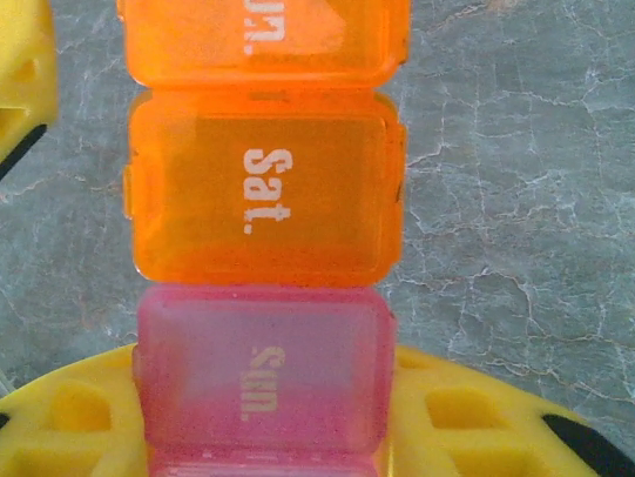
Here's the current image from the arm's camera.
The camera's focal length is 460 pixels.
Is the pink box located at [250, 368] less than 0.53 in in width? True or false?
false
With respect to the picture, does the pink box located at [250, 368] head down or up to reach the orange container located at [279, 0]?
up
